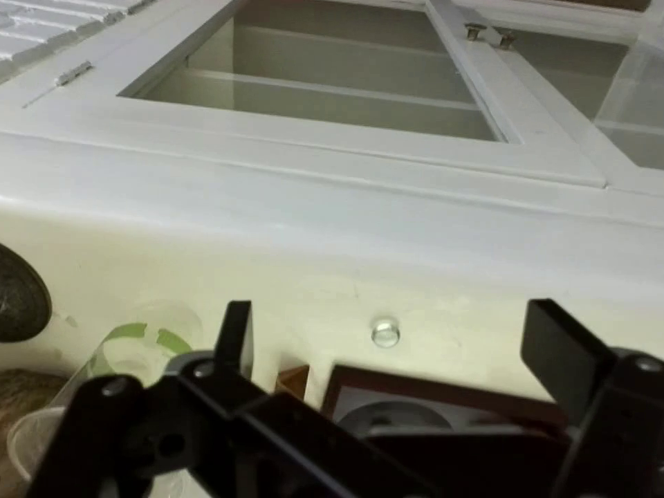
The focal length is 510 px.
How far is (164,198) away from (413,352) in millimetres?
190

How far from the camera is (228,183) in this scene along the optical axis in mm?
332

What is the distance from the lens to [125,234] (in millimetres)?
297

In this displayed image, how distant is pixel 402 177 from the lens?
373 millimetres

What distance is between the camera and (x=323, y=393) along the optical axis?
1.209ft

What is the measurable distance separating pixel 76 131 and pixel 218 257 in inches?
6.34

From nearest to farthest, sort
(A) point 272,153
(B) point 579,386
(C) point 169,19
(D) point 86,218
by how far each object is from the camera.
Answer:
(B) point 579,386 < (D) point 86,218 < (A) point 272,153 < (C) point 169,19

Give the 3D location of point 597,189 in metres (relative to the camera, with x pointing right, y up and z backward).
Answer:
(0.205, 0.046, -0.410)

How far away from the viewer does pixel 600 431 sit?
0.091 m

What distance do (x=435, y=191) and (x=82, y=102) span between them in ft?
0.960

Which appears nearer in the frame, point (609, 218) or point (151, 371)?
point (151, 371)

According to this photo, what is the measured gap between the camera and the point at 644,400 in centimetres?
10.1

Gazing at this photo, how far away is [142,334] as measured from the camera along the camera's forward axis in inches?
11.30

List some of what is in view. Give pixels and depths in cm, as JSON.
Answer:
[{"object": "pale shelf", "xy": [292, 276], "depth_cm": 30.9}]

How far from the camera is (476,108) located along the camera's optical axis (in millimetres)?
630

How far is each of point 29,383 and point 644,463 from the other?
14.74 inches

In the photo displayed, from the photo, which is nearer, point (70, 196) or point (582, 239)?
point (70, 196)

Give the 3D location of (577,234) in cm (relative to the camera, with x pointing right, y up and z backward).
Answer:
(16.1, 0.9, -34.6)
